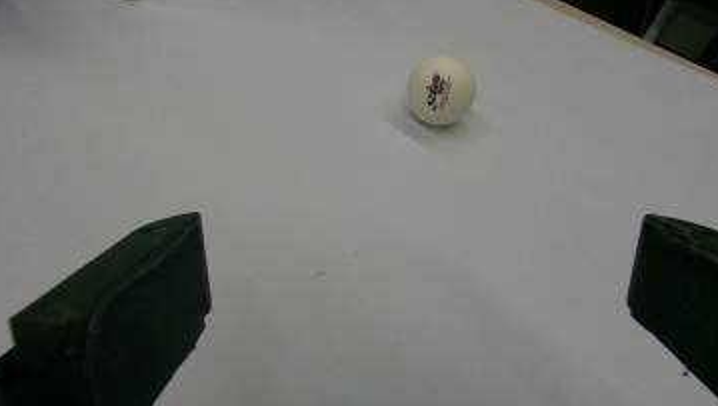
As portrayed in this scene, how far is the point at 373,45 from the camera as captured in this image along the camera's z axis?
0.314 m

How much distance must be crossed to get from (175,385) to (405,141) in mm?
161

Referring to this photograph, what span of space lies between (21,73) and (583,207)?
309mm

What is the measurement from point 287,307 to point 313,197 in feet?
0.191

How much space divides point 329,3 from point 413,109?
6.25 inches

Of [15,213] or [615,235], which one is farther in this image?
[615,235]

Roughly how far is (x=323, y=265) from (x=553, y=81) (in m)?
0.239

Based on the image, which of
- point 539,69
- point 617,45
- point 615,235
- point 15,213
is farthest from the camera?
point 617,45

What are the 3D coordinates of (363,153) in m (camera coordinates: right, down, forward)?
(0.002, -0.027, 0.231)

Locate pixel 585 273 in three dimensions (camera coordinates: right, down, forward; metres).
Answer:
(0.104, 0.032, 0.194)

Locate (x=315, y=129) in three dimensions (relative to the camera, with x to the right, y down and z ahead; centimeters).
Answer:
(-2.4, -4.1, 24.0)

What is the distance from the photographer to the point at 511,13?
39.4 cm

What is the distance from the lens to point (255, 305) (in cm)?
16.5

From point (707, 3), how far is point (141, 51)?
65.36 inches

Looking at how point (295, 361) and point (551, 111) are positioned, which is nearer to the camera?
point (295, 361)

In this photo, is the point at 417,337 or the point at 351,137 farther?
the point at 351,137

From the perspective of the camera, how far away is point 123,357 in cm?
6.3

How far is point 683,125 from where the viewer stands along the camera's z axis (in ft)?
0.967

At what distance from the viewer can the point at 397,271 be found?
0.600 ft

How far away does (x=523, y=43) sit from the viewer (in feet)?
1.156

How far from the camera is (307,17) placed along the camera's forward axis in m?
0.332

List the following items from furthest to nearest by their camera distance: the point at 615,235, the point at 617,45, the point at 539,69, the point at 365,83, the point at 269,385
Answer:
the point at 617,45 → the point at 539,69 → the point at 365,83 → the point at 615,235 → the point at 269,385

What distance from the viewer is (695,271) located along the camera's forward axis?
7.1cm
